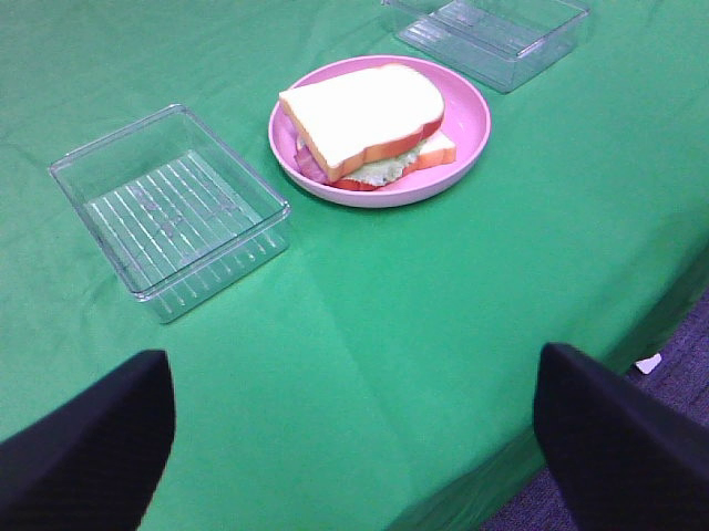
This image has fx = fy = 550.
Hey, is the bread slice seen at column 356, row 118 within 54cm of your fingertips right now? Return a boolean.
true

